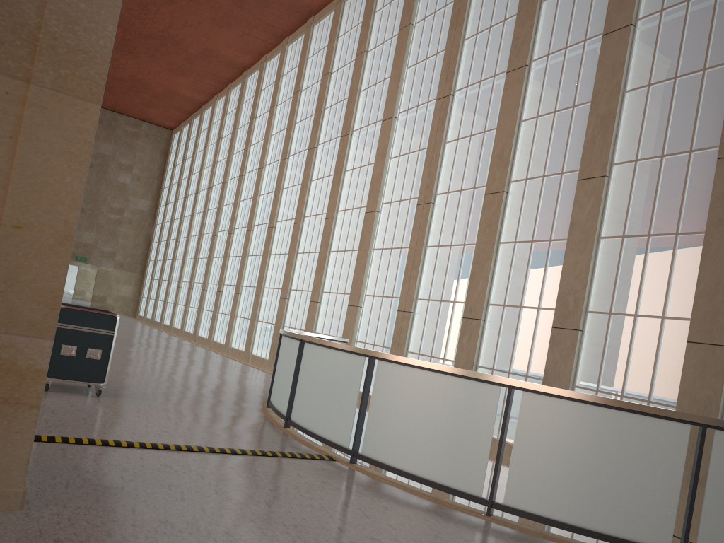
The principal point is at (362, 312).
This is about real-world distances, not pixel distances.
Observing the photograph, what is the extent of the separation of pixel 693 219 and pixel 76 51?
1120cm

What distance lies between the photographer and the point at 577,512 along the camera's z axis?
24.3ft

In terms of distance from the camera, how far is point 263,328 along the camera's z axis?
30319 mm

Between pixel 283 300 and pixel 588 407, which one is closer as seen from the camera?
pixel 588 407

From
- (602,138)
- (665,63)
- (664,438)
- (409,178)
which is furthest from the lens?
(409,178)

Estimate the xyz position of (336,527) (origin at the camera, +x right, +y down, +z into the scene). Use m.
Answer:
(-0.26, 2.19, 6.38)

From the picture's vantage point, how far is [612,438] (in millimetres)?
7356

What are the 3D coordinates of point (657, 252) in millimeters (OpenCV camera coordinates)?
(5988, -1226, 12691)

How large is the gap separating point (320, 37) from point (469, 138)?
15.3 metres

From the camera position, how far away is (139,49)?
40017mm

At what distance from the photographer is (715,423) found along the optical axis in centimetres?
703

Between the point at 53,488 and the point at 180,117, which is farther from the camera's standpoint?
the point at 180,117

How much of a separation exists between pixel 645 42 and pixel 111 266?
2010 inches

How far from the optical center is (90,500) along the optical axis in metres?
5.84

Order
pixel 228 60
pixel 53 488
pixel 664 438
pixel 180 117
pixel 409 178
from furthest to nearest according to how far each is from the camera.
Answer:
pixel 180 117 > pixel 228 60 > pixel 409 178 > pixel 664 438 > pixel 53 488

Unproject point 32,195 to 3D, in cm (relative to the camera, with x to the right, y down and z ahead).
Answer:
(-274, -97, 520)

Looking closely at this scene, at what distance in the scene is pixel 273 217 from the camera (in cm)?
3132

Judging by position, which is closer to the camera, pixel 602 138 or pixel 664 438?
pixel 664 438

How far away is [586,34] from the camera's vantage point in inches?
606

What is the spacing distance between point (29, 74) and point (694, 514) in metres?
11.7

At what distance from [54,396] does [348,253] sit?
1484cm

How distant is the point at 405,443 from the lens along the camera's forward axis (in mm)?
8804

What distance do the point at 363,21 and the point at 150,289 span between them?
34625 mm
